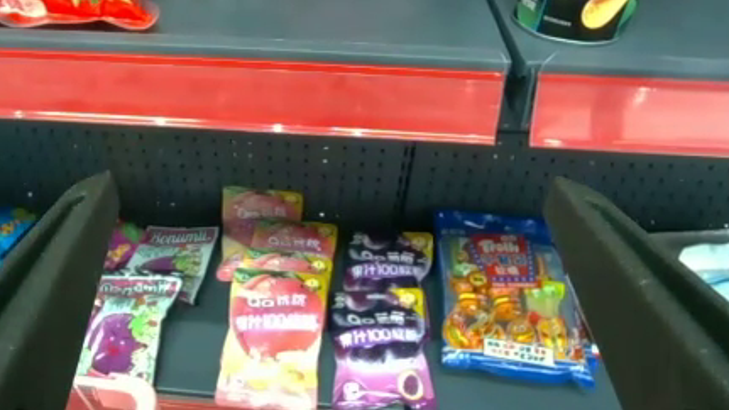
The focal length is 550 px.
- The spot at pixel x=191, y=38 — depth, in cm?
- It's roughly 31.0cm from the lens.
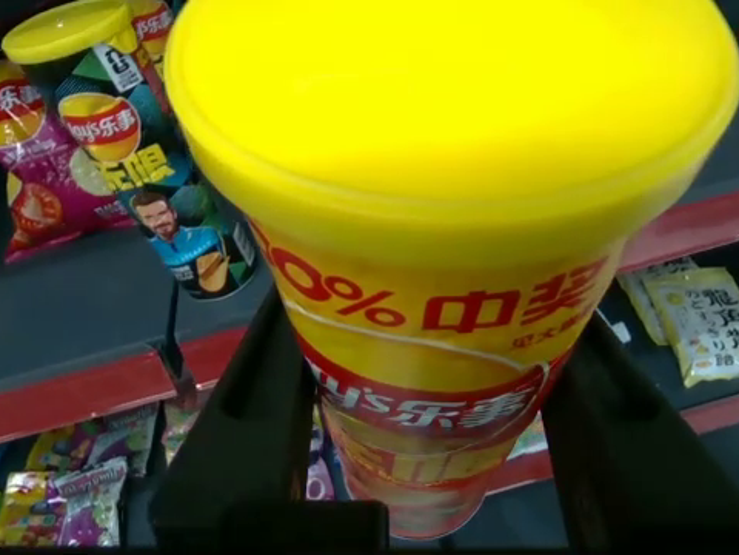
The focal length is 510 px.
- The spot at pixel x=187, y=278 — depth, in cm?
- It's roughly 38.3cm from the lens.
